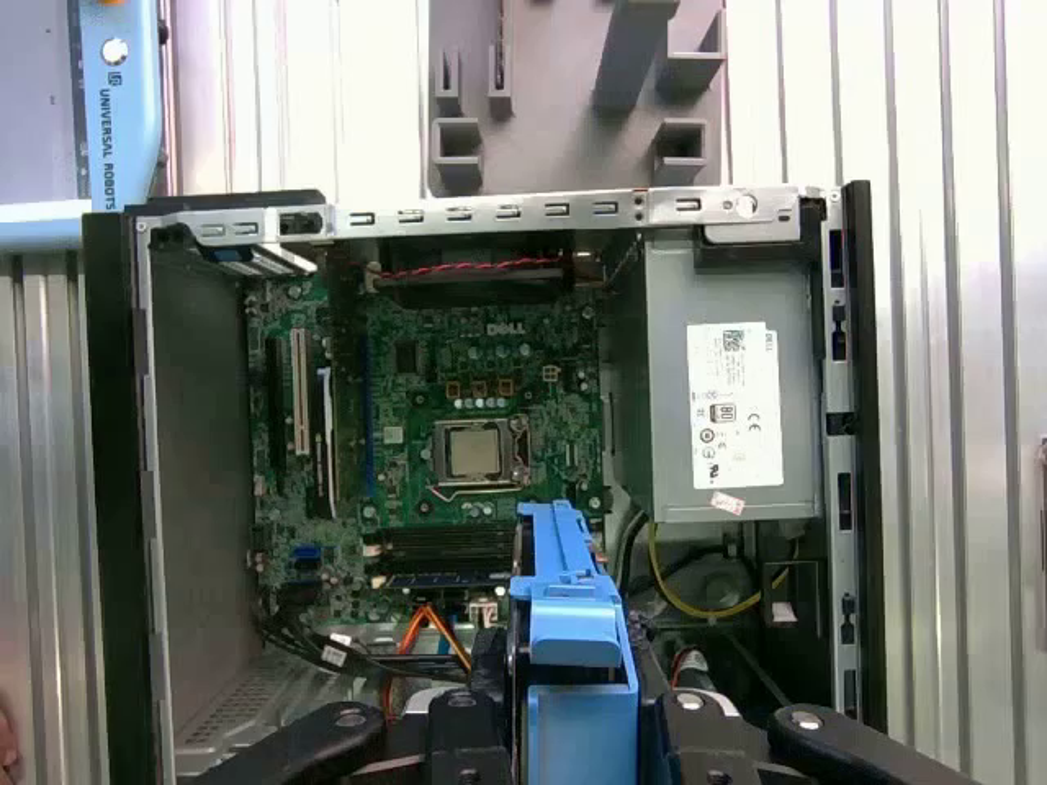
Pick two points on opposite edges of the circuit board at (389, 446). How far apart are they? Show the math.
Physical span ≈ 24.1 cm
Edges: (254, 451), (600, 439)
Apparent span = √((600 − 254)² + (451 − 439)²) = 346 px
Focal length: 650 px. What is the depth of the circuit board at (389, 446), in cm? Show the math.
Depth = focal length × physical span / apparent span = 650 × 24.1 / 346 = 45.3 cm
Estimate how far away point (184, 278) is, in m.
0.348
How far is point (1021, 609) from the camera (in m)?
0.461
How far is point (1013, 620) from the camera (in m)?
0.461
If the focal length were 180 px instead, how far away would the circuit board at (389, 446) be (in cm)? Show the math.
Depth = focal length × physical span / apparent span = 180 × 24.1 / 346 = 12.5 cm
